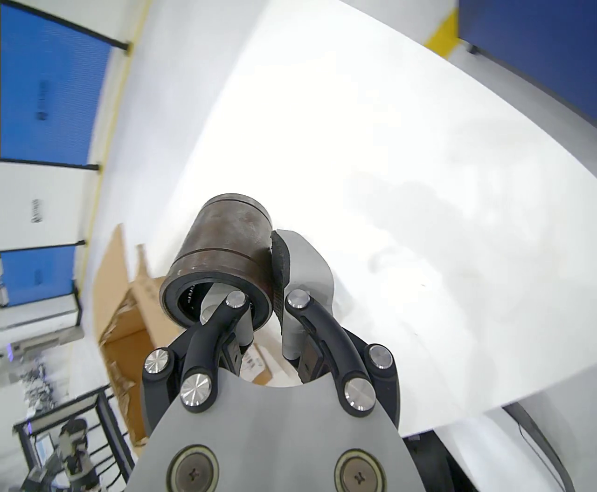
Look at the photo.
Compute the depth of the spot at (486,214) in camera coordinates. -> roughly 204 mm
What depth does the camera see the spot at (50,300) at? -> roughly 3563 mm
From the camera's point of view, is the spot at (232,135) more than 200 mm away? -> yep
Distance, the spot at (232,135) to the spot at (50,300)? -> roughly 4946 mm
quick check: the spot at (421,37) or the spot at (68,79) closer to cam? -> the spot at (421,37)
Does the spot at (71,256) lie beyond 1800 mm of the camera? -> yep
How far is the spot at (250,110) to the spot at (421,37)? -> roughly 803 mm
